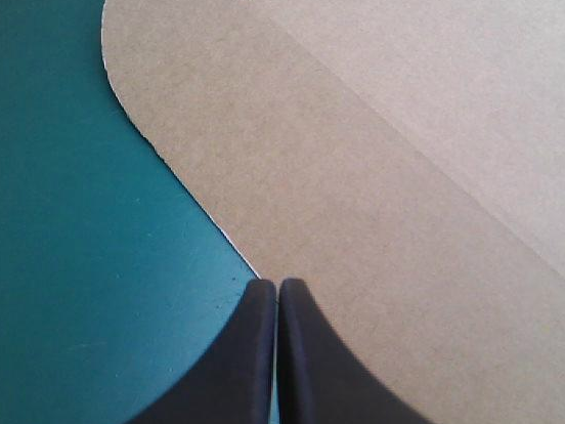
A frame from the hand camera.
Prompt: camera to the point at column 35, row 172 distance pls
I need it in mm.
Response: 275 millimeters

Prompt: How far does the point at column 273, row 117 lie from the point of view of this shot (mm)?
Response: 291 millimeters

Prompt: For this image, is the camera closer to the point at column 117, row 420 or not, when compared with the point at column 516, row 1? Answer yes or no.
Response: yes

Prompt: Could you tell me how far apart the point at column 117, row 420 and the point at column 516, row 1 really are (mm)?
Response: 344 millimeters

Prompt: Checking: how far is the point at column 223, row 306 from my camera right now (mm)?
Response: 246 millimeters

